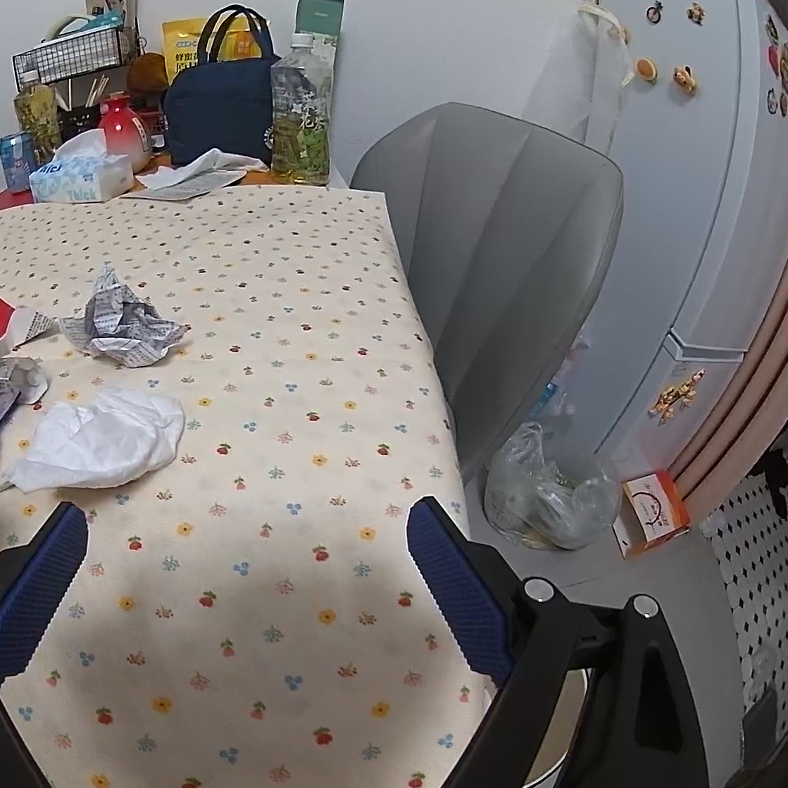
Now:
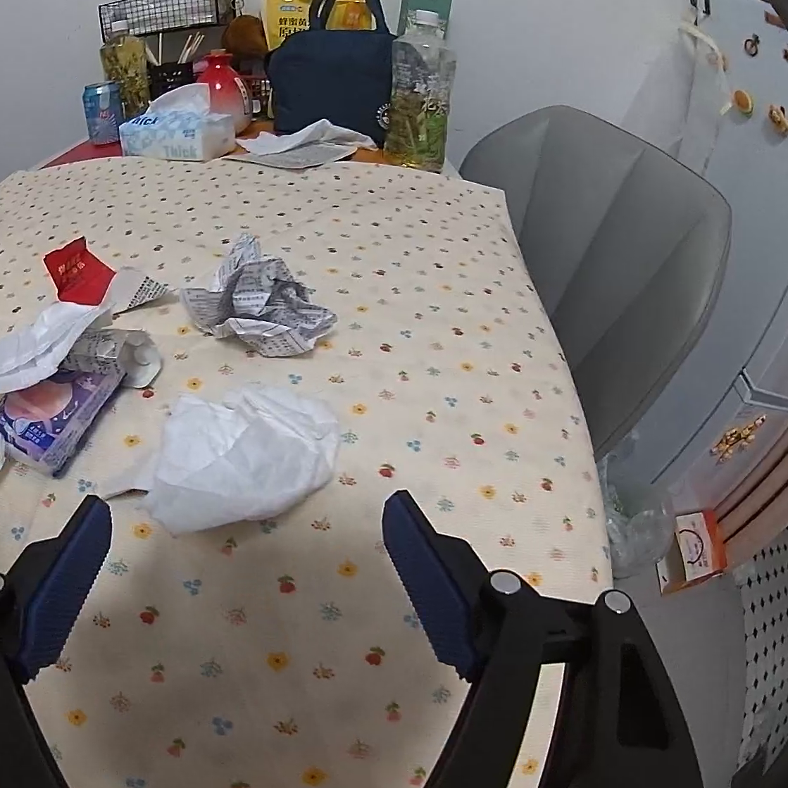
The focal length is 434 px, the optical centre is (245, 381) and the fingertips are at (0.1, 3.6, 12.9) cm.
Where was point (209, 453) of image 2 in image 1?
[65, 440]
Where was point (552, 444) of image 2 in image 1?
[393, 414]
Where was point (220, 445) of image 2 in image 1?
[73, 433]
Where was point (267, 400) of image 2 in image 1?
[119, 400]
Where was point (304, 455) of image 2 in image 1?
[141, 438]
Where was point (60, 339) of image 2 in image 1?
out of view
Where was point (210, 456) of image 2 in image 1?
[64, 442]
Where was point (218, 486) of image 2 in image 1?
[68, 463]
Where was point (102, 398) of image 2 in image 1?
[0, 413]
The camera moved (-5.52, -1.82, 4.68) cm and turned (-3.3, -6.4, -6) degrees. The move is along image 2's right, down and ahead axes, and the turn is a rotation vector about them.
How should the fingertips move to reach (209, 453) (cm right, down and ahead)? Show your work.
Same point in image 1: (65, 440)
Lens distortion: too large to triangulate
Estimated depth: about 16.3 cm
Right of the camera = (x - centre x) * depth / focal length = (209 - 245) * 16.3 / 434 = -1.4 cm
Down from the camera = (y - centre y) * depth / focal length = (453 - 381) * 16.3 / 434 = 2.7 cm
Offset = (right, down, depth) - fingertips = (-1.4, 2.7, 16.3) - (0.1, 3.6, 12.9) = (-1.5, -0.9, 3.4) cm
Is that point where the fingertips would close? no
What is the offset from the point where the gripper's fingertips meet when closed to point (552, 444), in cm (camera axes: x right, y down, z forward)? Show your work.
Same point in image 1: (393, 414)
Lens distortion: too large to triangulate
Estimated depth: about 19.5 cm
Right of the camera: about 17.1 cm
Down from the camera: about 3.5 cm
Offset = (right, down, depth) - fingertips = (17.1, 3.5, 19.5) - (0.1, 3.6, 12.9) = (17.0, -0.1, 6.6) cm
Is that point where the fingertips would close? no
